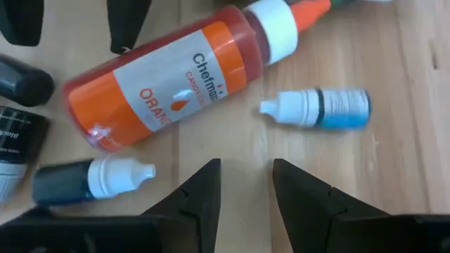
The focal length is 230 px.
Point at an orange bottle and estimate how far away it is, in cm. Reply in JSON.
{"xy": [153, 85], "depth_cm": 8.6}
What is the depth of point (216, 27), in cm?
8.8
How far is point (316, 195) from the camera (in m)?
0.069
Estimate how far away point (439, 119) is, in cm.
11.9
